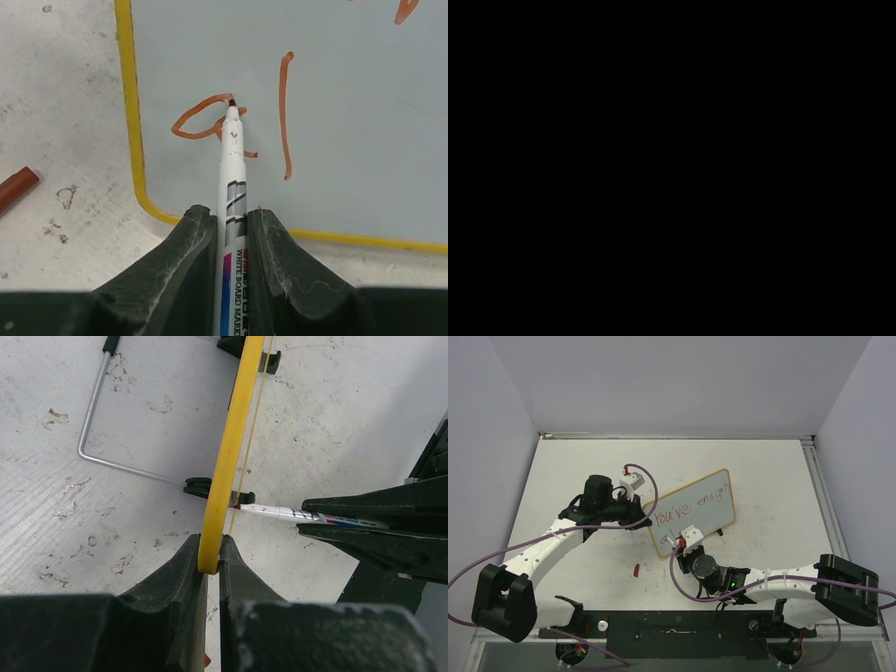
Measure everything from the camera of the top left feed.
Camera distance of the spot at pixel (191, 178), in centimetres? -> 21.3
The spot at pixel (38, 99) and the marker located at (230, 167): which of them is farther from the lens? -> spot at pixel (38, 99)
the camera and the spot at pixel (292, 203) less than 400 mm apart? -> yes
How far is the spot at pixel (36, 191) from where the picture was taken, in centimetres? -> 25.8
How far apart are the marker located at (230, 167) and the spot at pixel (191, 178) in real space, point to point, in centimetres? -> 6.1
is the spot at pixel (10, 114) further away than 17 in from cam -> no
